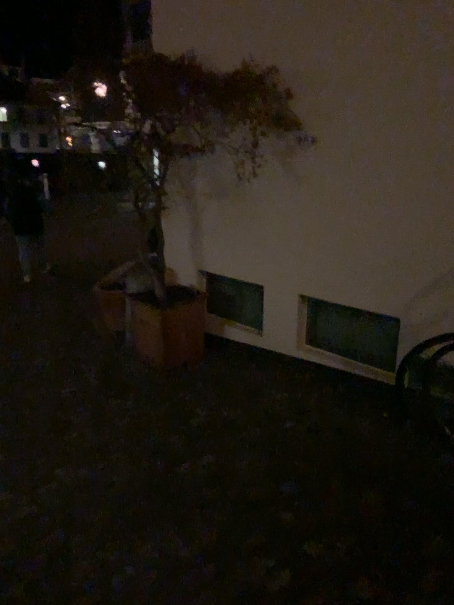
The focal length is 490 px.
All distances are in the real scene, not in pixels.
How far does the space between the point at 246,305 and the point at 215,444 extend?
1.48 meters

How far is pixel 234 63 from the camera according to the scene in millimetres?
3576

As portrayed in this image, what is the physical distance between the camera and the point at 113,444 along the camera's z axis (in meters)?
2.84

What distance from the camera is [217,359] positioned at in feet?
13.5

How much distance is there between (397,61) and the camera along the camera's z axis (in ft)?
8.93

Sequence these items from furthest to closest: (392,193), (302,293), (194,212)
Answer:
(194,212), (302,293), (392,193)

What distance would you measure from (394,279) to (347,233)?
43 cm

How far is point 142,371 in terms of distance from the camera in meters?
4.02

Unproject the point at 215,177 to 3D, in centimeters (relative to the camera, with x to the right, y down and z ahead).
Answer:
(-9, -97, 402)

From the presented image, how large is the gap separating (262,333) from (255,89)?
1814 mm

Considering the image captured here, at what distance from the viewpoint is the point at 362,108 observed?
9.63 feet

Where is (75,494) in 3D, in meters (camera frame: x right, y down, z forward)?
(-0.72, 0.95, 2.37)

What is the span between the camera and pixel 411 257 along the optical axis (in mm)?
2895

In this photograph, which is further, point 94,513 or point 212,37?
point 212,37

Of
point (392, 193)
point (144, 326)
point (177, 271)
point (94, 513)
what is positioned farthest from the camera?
point (177, 271)

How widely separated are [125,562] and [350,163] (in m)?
2.48

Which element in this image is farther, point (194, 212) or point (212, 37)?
point (194, 212)

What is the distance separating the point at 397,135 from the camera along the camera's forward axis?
281cm

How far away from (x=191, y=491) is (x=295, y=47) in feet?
8.97

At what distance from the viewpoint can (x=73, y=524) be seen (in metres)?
2.15

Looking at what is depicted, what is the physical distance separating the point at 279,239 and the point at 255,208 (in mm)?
320

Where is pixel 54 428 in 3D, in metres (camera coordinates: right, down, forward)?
(-1.07, 0.83, 3.08)

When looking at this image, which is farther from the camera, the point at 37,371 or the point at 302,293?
the point at 37,371
